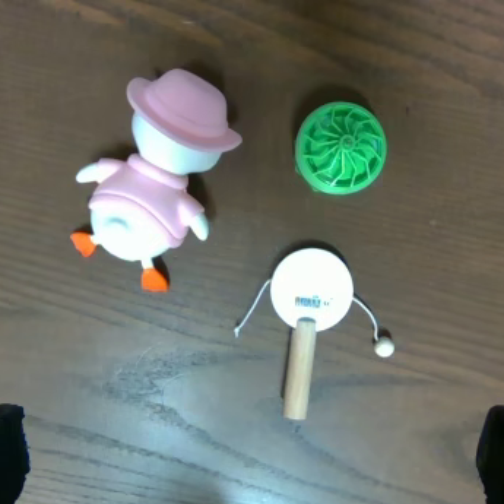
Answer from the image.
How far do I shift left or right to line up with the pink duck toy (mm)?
Left 51 mm.
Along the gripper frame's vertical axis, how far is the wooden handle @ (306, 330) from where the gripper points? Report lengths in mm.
Down 88 mm.
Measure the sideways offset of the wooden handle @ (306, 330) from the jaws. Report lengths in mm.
Right 36 mm.
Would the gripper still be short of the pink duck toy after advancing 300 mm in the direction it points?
No.
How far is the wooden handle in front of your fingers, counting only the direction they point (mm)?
166 mm.
